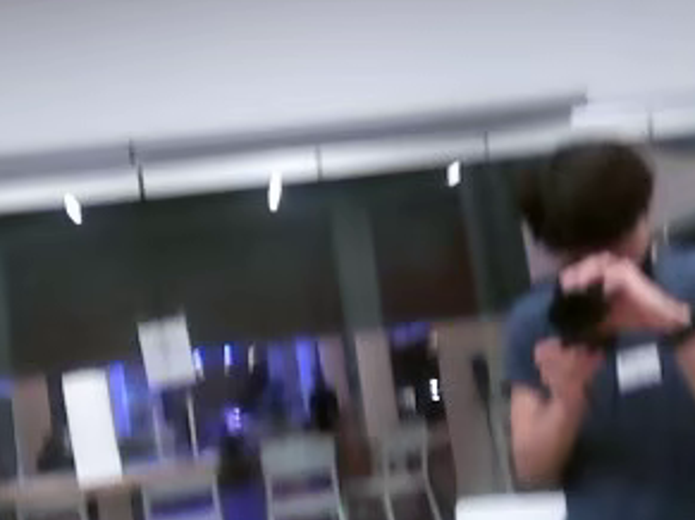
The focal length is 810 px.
Looking at this photo, what's the depth of the person at pixel column 646, row 435? Report lengths in meters. Number only. 1.29
Q: distance between the person at pixel column 646, row 435 and the point at column 505, row 34? Report lengths in meters. Number only. 2.49
is the point at column 579, row 20 further away than 7.6 metres from cam
True or false? false
The point at column 182, row 358 and the point at column 684, row 175: distance? Report lengths in meters. Number only. 2.29
I'd like the distance from the camera to the point at column 139, row 165. Report lengths in meters. Number only. 3.16
Let me know the depth of the point at column 182, row 358. Report lengths in meters. Number only. 3.30
